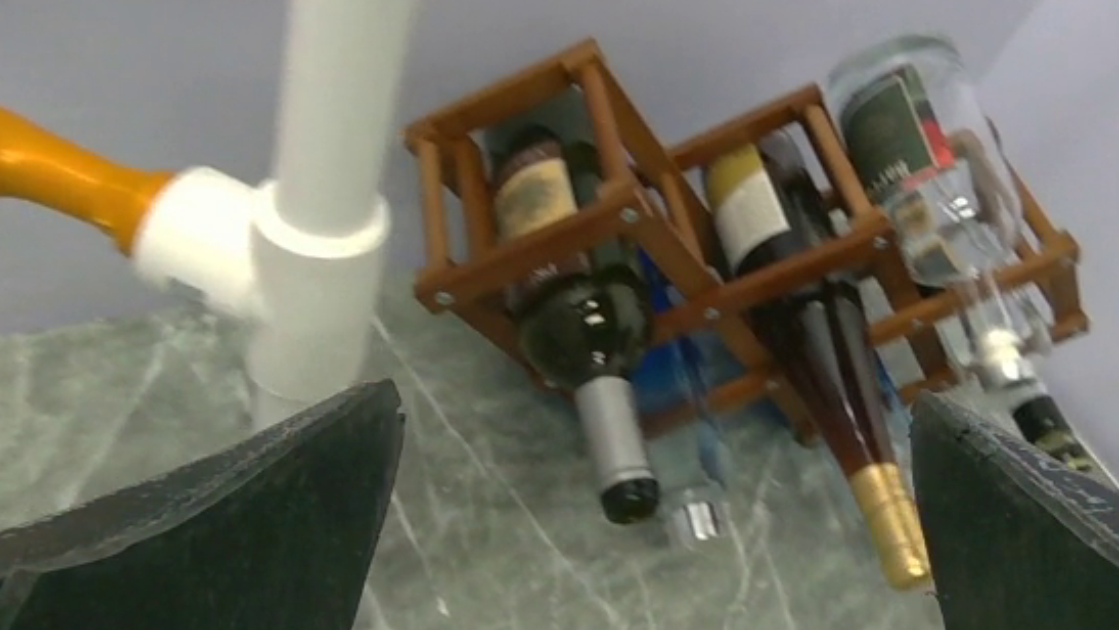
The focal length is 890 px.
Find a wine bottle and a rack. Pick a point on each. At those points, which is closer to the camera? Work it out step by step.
Wine bottle: at (766, 201), depth ≈ 56.9 cm
Rack: at (645, 207), depth ≈ 43.7 cm
Depths: 43.7 < 56.9
Closer: rack
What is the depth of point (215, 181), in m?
0.238
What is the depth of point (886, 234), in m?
0.500
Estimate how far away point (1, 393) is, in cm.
48.5
